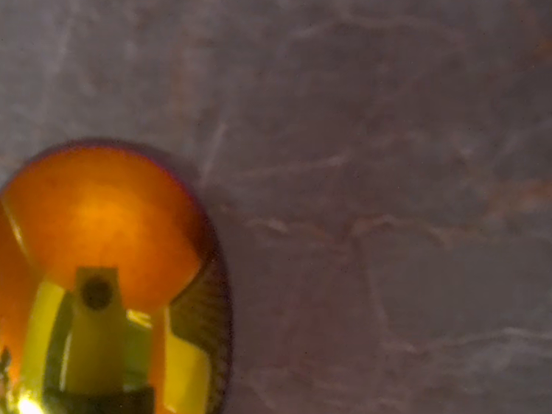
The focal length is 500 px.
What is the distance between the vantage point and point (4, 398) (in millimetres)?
63

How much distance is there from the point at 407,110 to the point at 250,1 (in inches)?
1.07

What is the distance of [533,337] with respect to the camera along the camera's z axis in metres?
0.10

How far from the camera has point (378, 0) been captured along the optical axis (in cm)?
7.8

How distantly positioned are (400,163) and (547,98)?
0.02 meters

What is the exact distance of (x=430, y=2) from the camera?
0.08m

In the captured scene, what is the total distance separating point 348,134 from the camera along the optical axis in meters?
0.08

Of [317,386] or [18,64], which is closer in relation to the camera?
[18,64]

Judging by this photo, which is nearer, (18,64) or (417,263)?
(18,64)

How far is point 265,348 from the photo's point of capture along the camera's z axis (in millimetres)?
86

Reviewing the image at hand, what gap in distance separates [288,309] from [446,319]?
0.03m

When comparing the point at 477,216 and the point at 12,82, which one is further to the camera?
the point at 477,216

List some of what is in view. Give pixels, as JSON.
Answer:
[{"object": "spoon", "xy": [97, 297]}]

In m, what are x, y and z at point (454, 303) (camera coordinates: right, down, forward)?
(0.027, 0.015, 0.095)

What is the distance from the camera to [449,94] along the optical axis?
85 mm

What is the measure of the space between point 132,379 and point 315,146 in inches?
1.64

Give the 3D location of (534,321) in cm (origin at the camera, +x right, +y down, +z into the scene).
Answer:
(4.0, 1.9, 10.1)

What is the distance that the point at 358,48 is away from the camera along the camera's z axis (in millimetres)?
79
